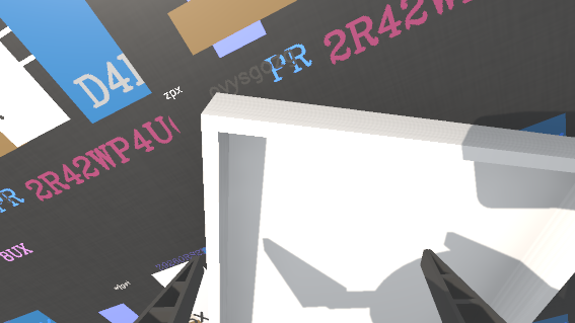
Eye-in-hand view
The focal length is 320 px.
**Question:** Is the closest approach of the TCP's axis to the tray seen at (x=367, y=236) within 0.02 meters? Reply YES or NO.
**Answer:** NO

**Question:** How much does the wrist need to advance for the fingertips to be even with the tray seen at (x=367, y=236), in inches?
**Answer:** I'd say 1.4 inches.

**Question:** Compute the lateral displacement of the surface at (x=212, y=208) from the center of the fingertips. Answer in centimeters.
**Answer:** My estimate is 4.0 centimeters left.

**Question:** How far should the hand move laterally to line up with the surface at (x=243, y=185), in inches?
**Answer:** Estimate: 1.2 inches left.

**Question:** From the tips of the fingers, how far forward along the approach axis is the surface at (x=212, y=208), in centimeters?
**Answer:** Still 1.3 centimeters.

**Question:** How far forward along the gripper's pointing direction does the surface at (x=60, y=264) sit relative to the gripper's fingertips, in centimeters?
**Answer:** 3.6 centimeters in the pointing direction.

